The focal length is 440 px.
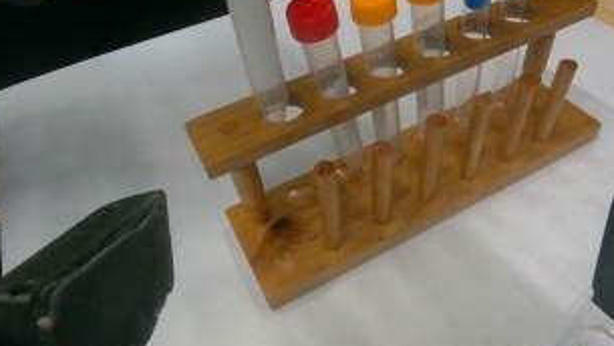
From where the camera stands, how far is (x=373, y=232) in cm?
23.9

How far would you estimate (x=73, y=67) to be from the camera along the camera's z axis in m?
0.43

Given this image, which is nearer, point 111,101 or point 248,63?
point 248,63

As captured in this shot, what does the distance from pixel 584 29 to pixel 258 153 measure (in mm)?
340

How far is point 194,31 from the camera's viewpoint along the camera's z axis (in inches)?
18.08

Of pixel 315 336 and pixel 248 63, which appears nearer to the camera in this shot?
pixel 248 63

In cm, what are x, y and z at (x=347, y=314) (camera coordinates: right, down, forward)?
(2.1, 7.4, 22.5)

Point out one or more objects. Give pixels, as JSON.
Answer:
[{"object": "bare clear tube", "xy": [254, 33]}]

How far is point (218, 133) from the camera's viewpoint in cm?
20.3

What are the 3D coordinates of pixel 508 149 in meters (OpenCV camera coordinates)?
(0.120, -0.014, 0.253)

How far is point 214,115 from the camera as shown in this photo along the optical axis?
21.3 cm

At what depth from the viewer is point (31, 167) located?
339mm

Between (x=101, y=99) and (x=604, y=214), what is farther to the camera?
(x=101, y=99)

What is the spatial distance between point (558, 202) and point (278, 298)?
0.17 metres

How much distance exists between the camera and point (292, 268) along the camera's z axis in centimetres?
23.1

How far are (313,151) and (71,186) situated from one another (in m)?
0.17

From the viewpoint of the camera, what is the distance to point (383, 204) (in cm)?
22.7

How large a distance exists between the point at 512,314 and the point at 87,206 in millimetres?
272
